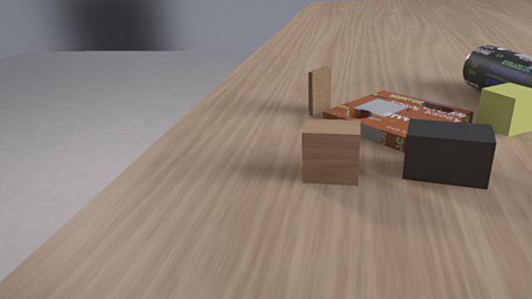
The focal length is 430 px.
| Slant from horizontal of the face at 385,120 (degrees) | 0 |
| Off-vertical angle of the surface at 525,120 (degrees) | 0 |
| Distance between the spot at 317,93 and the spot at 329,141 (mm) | 158 |
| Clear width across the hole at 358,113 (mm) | 28 |
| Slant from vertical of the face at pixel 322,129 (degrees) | 88 |
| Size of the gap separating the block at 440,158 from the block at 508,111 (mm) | 78 |
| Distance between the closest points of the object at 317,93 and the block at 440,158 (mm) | 134 |
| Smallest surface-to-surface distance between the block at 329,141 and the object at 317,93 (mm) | 120 |
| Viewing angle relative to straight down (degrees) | 65 |
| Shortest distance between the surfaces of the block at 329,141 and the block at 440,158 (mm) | 34 |
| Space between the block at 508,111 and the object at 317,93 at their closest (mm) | 152 |
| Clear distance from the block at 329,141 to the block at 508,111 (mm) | 158 |
